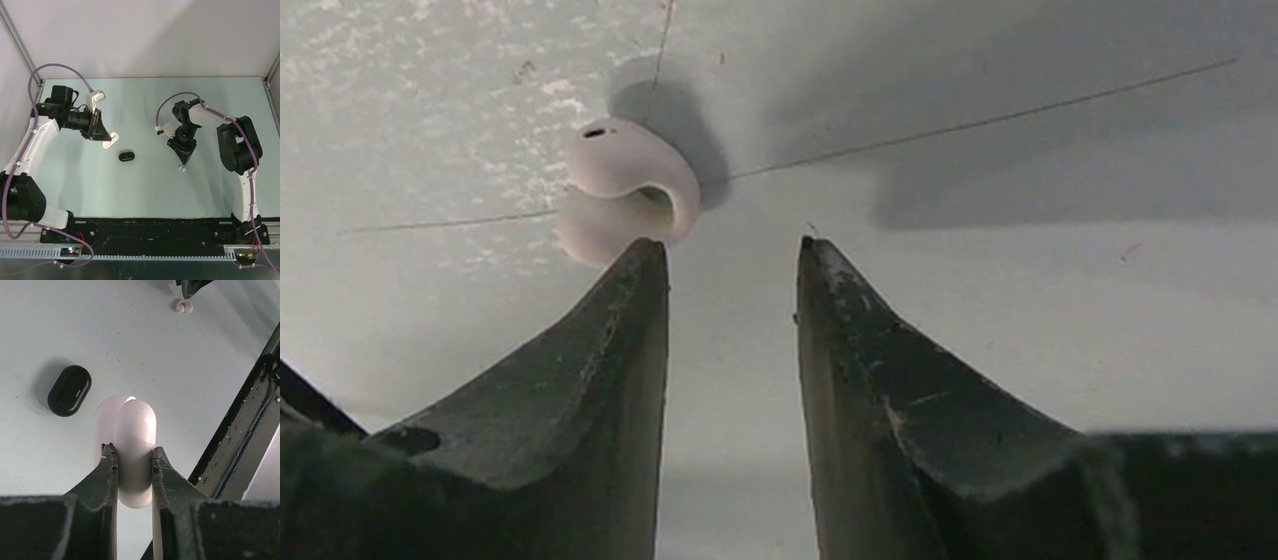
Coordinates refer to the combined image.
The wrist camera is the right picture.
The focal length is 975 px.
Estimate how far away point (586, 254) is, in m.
0.165
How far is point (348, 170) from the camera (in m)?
0.202
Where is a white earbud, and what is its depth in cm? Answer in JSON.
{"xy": [624, 191], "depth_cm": 15.6}
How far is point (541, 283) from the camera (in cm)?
20.4
